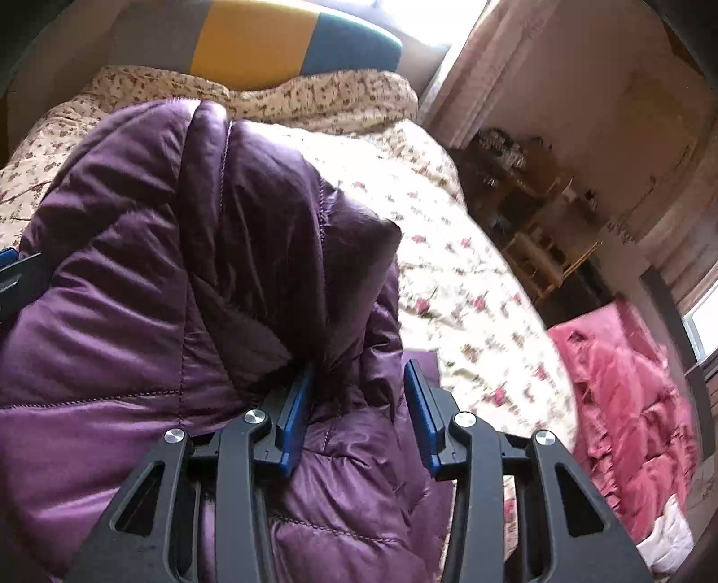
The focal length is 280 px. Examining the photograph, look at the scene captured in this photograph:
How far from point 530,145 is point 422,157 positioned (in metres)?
1.418

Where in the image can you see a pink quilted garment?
(628, 404)

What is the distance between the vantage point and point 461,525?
0.040 meters

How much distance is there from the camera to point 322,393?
0.115m

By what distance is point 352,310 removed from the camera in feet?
0.351

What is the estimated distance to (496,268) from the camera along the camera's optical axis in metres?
0.389

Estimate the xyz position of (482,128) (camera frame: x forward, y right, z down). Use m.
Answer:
(1.357, 0.775, -1.076)

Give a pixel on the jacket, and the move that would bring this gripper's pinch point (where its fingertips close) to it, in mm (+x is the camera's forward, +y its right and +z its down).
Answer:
(157, 269), offset (-52, -71, -47)

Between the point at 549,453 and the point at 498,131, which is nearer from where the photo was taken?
the point at 549,453

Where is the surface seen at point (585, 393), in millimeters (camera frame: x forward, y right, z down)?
(419, 490, 201)

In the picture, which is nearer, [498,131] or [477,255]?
[477,255]

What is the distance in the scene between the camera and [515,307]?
1.132 feet

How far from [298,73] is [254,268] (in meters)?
0.964

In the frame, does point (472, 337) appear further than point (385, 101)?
No

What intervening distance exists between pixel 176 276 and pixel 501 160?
1.654m

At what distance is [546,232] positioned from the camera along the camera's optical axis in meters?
1.399

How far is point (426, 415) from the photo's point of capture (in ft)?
0.263

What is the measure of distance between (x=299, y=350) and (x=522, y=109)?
80.97 inches

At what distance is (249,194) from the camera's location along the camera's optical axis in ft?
0.279
